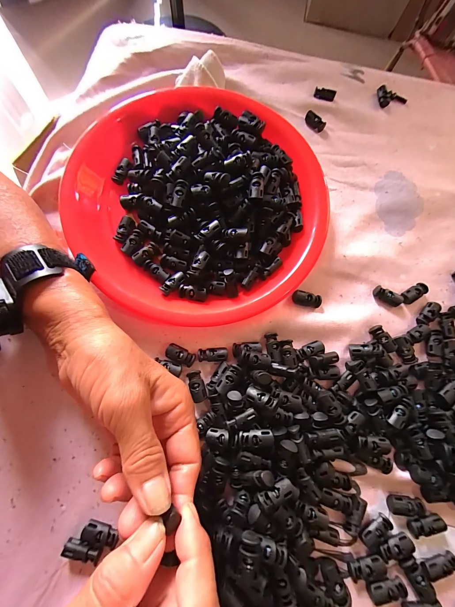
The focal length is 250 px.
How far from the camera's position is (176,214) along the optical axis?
0.782 feet

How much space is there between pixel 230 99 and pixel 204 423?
334 mm

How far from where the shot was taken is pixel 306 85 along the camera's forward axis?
325mm

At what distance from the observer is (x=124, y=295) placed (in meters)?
0.223

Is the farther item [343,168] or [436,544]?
[343,168]

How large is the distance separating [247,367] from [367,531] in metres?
0.161

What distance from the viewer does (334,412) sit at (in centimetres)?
20.9

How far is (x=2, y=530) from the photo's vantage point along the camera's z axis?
190 millimetres

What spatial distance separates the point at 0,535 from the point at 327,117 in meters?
0.527

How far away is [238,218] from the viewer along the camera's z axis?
241 mm

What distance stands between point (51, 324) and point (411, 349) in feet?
1.026

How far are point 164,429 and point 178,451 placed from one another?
1.7cm

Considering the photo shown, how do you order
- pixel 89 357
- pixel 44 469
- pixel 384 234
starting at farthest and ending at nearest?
pixel 384 234
pixel 44 469
pixel 89 357

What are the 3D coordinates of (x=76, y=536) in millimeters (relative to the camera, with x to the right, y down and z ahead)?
(-117, 181, 191)

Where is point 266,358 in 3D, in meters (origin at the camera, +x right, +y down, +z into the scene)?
(0.035, 0.050, 0.222)

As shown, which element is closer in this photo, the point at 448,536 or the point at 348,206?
the point at 448,536

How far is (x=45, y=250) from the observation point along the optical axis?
0.195 m

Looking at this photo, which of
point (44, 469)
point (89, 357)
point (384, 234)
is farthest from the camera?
point (384, 234)

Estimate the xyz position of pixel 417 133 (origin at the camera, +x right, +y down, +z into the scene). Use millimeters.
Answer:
(250, -224, 323)

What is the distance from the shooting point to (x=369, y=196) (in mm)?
290

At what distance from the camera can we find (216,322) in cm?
22.2

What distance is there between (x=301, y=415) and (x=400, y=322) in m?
0.147

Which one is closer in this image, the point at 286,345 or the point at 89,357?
the point at 89,357
